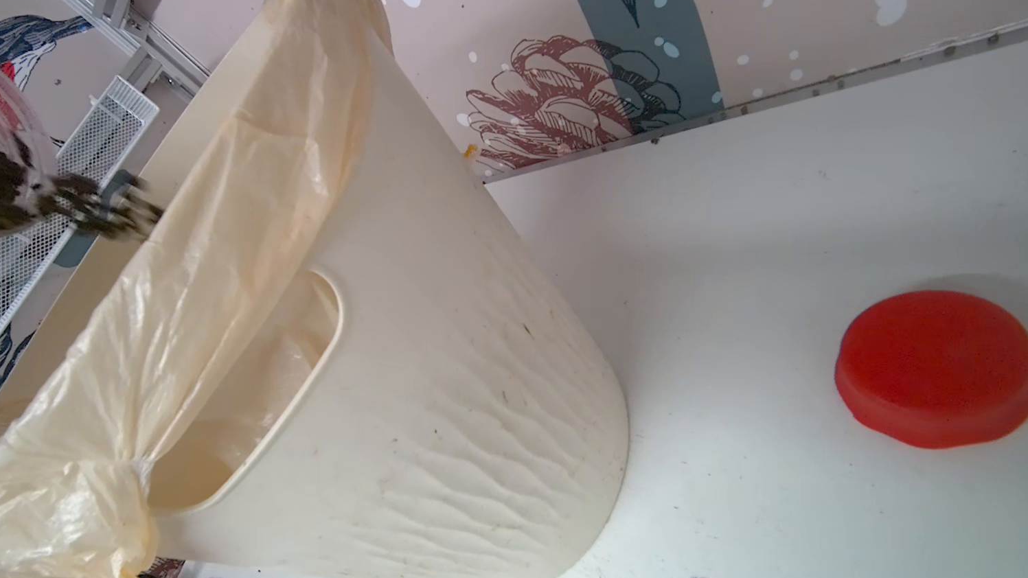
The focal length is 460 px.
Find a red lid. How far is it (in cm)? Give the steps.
Pixel: (939, 378)
Edge pixels: (938, 291), (938, 447)
Size in the image = 447 - 291 = 156 px
True size ≈ 7.1 cm
Depth = focal length × true size / size in the image = 460 × 7.1 / 156 = 20.9 cm
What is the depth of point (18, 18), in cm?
57.7
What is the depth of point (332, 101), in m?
0.133
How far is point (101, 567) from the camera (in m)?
0.142
